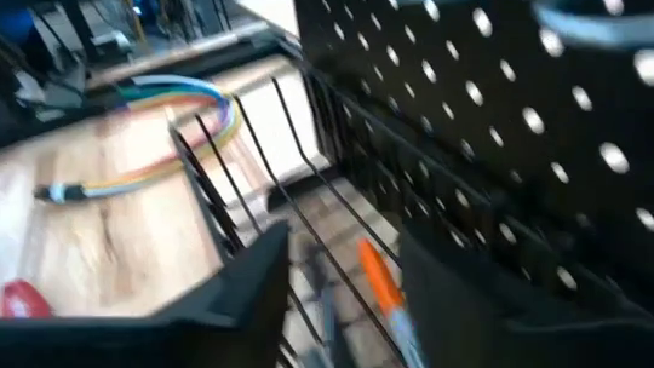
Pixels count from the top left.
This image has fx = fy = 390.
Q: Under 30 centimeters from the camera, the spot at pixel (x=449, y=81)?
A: Yes
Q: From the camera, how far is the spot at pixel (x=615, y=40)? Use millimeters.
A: ~97 millimeters
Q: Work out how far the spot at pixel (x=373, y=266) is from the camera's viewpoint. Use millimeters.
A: ~221 millimeters
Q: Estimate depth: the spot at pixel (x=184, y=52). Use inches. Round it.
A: ~24 inches
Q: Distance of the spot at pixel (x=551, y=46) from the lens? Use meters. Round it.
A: ~0.11 meters
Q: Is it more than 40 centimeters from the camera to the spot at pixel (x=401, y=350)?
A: No
